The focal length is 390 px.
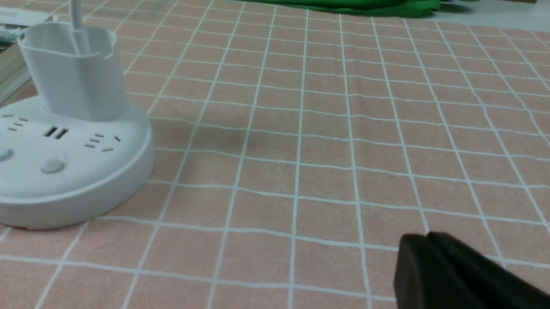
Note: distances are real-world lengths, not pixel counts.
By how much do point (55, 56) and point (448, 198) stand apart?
30.5cm

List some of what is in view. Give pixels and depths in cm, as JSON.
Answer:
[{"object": "buttons", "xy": [53, 165], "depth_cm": 25.7}]

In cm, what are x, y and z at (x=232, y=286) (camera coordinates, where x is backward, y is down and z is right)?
(-23.5, 7.7, -2.6)

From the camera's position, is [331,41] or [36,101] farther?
[331,41]

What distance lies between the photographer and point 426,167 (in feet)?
1.087

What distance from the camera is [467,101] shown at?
0.415 metres

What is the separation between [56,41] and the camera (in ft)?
0.954

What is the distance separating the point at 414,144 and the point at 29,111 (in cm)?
32.0

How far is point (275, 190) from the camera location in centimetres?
29.8

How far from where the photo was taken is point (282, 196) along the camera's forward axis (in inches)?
11.53

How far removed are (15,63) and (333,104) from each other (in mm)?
312

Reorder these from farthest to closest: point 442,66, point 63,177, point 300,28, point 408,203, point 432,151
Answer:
point 300,28 > point 442,66 > point 432,151 > point 408,203 > point 63,177

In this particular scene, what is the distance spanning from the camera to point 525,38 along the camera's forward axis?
553mm

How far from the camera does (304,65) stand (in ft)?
1.480

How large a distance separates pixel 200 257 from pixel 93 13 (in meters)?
0.417

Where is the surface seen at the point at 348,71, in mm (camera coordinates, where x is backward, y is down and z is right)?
(-448, -101, 84)

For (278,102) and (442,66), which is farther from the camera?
(442,66)

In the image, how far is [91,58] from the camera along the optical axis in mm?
267
